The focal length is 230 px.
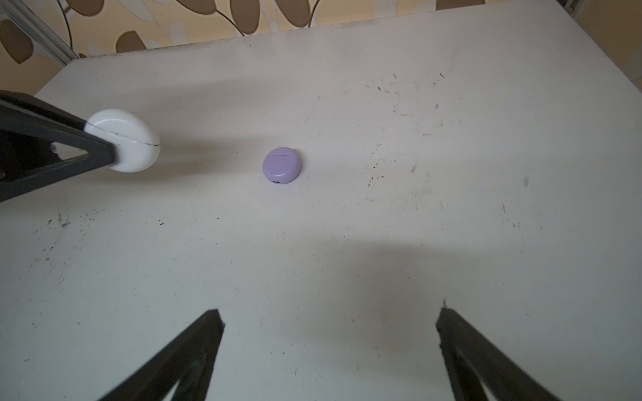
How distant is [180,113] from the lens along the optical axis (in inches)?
15.86

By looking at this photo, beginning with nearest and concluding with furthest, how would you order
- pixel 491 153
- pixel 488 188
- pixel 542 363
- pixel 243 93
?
pixel 542 363 < pixel 488 188 < pixel 491 153 < pixel 243 93

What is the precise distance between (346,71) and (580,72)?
333 millimetres

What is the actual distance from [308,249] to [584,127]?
1.163 ft

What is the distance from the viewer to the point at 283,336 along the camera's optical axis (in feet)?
0.682

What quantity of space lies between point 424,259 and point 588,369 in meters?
0.130

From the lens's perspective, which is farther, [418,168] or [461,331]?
[418,168]

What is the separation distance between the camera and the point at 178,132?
1.239 feet

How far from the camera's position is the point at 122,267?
0.875ft

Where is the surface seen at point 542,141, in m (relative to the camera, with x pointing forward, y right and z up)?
(0.268, 0.255, 0.059)

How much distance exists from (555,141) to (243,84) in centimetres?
47.3

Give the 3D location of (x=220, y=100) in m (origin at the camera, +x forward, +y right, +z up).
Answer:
(0.407, -0.196, 0.160)

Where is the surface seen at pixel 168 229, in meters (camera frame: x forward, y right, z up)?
(0.284, -0.204, -0.042)

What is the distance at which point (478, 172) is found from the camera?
26.0cm

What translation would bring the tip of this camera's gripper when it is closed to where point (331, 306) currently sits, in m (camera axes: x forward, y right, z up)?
(0.120, 0.004, -0.050)

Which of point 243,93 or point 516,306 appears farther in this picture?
point 243,93

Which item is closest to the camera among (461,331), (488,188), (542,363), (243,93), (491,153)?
(461,331)

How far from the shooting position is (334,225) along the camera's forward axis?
25.4 centimetres

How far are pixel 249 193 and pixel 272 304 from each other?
134 millimetres

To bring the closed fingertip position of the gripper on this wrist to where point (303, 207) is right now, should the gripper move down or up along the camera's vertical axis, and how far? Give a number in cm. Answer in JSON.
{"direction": "up", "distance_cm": 3.5}

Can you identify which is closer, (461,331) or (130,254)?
(461,331)

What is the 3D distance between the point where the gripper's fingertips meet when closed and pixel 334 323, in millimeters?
128

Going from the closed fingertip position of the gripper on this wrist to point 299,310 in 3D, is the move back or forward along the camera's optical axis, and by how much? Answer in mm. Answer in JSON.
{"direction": "forward", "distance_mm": 122}

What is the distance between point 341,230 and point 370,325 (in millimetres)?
90

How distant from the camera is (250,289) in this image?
0.764 feet

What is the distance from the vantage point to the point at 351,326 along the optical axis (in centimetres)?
20.4

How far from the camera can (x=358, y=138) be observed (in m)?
0.313
